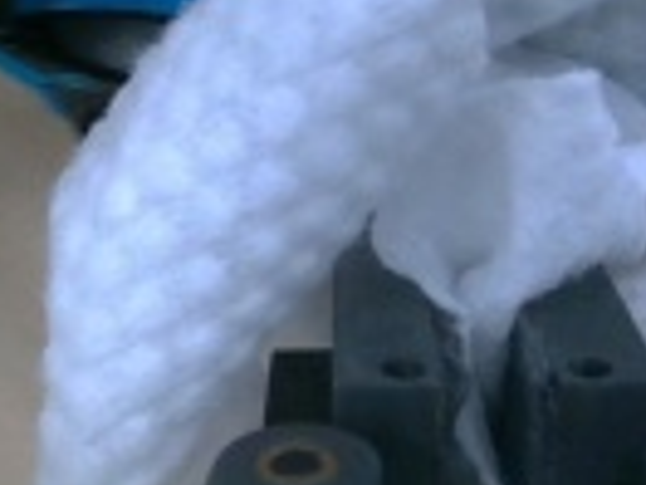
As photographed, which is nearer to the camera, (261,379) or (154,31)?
(261,379)

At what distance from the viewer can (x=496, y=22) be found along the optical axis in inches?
3.07

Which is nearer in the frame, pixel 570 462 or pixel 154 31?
pixel 570 462

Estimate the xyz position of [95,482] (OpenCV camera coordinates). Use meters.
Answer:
(-0.016, 0.017, 0.075)

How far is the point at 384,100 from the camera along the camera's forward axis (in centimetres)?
7.2

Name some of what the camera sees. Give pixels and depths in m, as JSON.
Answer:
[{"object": "crumpled white wet wipe", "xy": [300, 159], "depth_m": 0.072}]

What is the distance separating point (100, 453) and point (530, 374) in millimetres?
30

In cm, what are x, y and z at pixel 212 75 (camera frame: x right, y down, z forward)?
(-0.7, -1.1, 7.2)

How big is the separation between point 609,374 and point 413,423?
0.040 feet

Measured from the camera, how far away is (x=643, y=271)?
0.270 ft

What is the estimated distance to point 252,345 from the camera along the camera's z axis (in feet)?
0.249

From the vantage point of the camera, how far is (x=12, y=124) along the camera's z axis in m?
0.145

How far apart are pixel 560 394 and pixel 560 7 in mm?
30

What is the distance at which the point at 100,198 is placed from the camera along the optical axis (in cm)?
7.5

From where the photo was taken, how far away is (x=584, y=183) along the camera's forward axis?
0.244 feet

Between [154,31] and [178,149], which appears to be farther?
[154,31]

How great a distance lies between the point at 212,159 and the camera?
0.236 ft
